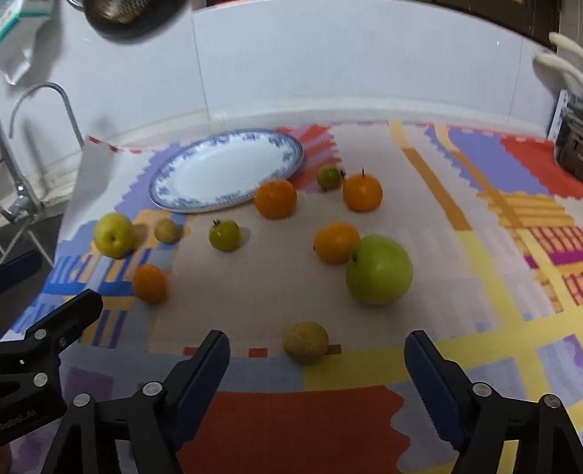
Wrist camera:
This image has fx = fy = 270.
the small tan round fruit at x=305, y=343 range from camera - 15.2 cm
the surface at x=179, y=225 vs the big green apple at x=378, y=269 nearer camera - the big green apple at x=378, y=269
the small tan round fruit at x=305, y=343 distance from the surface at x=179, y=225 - 19.9 cm
